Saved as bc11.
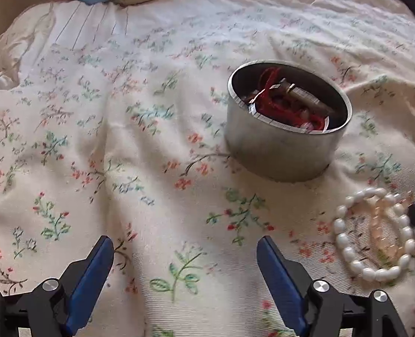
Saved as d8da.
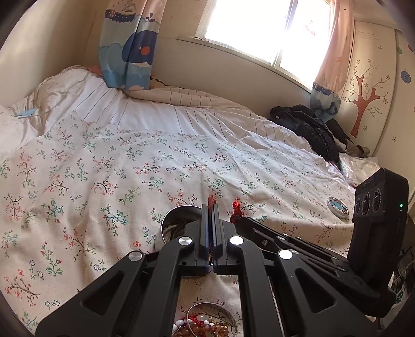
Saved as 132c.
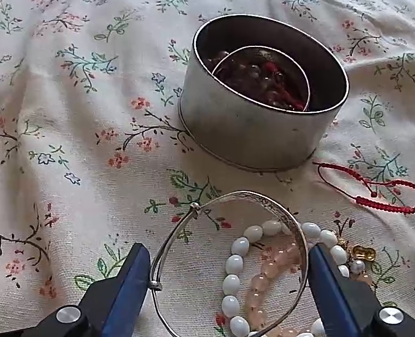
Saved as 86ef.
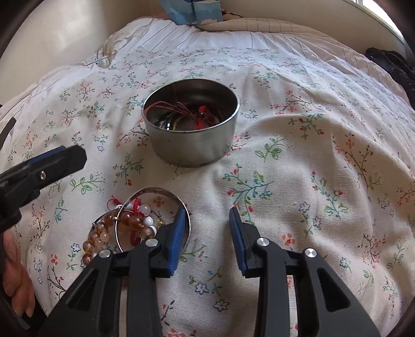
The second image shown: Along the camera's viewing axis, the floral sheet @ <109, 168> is 11.6 inches out.
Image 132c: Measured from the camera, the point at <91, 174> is 6.9 inches away.
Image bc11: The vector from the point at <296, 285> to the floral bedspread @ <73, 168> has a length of 8.5 inches.
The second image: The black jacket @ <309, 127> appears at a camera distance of 33.4 inches.
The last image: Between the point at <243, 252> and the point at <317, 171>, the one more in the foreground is the point at <243, 252>.
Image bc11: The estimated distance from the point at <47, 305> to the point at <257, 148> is 5.8 inches.
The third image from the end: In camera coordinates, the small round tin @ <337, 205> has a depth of 15.4 inches.
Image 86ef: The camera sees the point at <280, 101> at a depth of 7.4 inches.
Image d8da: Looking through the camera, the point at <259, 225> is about 5.4 inches away.
